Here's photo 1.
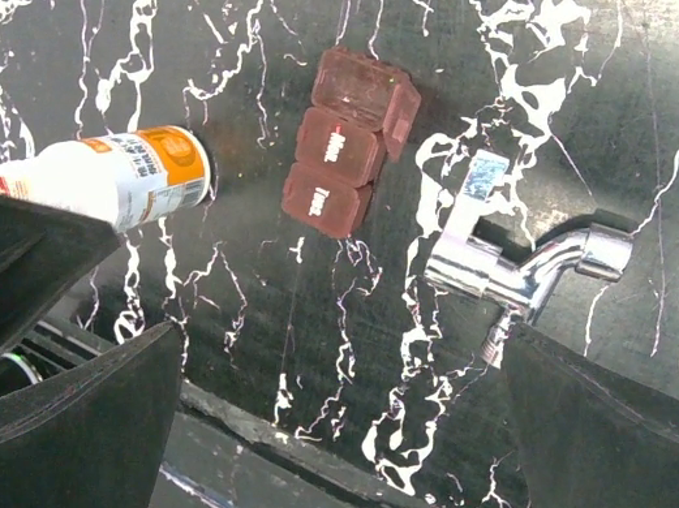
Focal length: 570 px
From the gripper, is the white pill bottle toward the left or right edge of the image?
left
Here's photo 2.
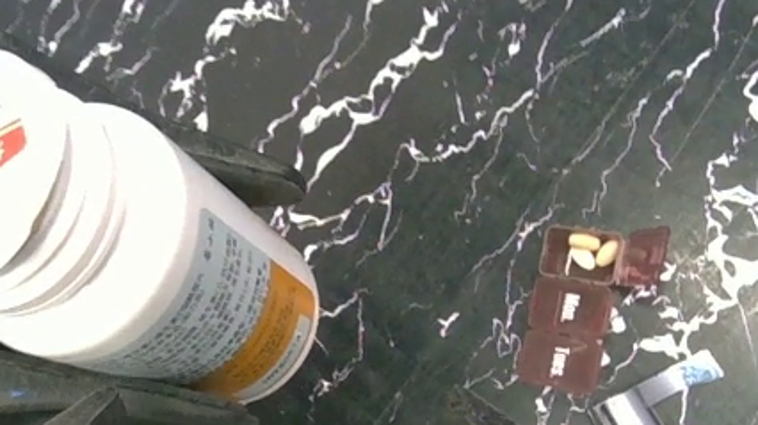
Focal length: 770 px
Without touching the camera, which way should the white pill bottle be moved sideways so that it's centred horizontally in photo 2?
right
